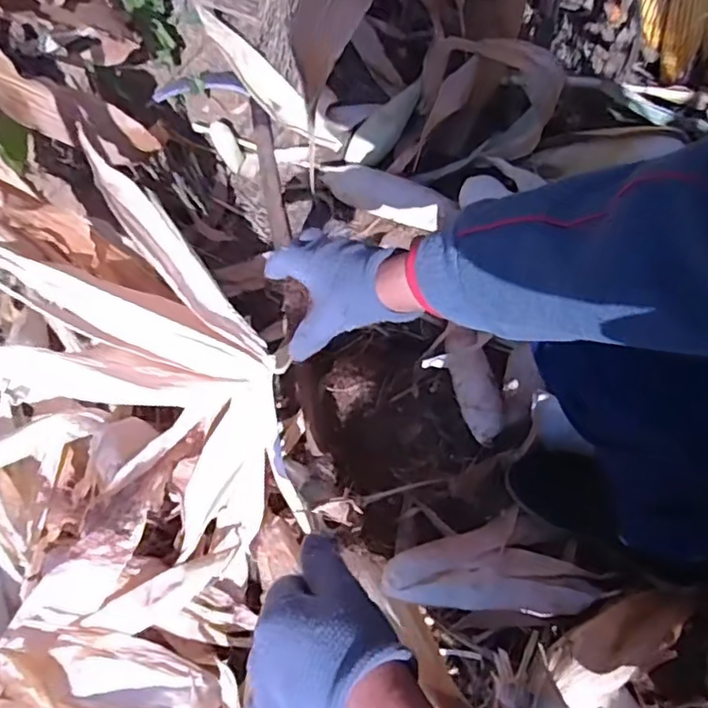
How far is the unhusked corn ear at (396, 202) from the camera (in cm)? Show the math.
Endpoints: (320, 167), (451, 216)
Real span ≈ 19.2 cm
Span in the image = √((451 - 320)² + (216 - 167)²) = 140 px
Focal length ≈ 600 px
Depth = focal length · real span / span in the image = 600 · 19.2 / 140 = 82.3 cm
